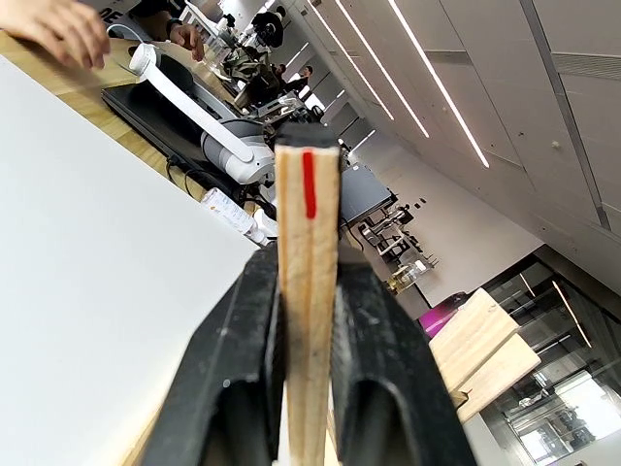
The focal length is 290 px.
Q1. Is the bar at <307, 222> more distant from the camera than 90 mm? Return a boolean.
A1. False

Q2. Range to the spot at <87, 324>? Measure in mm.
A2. The spot at <87, 324> sits about 213 mm away.

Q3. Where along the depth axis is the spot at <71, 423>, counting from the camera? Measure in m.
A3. The camera is 0.170 m from the spot at <71, 423>.

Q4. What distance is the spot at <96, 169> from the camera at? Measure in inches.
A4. The camera is 13.0 in from the spot at <96, 169>.

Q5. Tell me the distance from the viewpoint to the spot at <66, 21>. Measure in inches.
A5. About 15.3 in from the camera.

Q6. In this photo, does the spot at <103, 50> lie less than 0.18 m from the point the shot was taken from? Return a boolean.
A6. False

